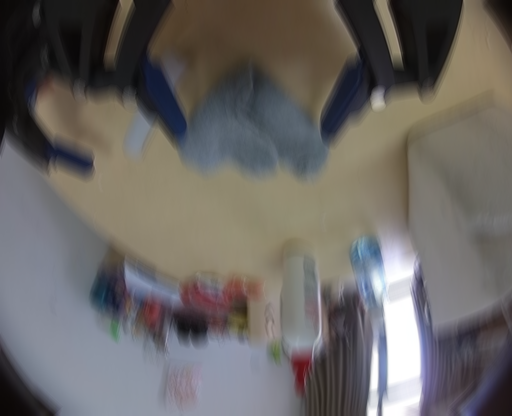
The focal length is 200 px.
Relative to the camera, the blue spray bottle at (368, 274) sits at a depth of 0.217 m.
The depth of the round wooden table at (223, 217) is 0.233 m.
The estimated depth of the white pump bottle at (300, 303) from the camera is 0.204 m.
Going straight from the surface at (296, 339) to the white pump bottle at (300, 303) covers 0.046 m.
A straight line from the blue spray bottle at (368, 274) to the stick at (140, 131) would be 0.313 m long.
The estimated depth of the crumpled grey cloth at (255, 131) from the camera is 0.126 m.
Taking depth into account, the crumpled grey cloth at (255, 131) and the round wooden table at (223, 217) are 0.134 m apart.
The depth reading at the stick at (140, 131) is 0.147 m.
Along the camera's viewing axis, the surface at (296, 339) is 0.176 m out.
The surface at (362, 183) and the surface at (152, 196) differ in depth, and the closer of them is the surface at (362, 183).
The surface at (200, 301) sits 0.424 m from the camera.
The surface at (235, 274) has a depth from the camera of 0.351 m.
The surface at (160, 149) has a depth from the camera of 0.173 m.
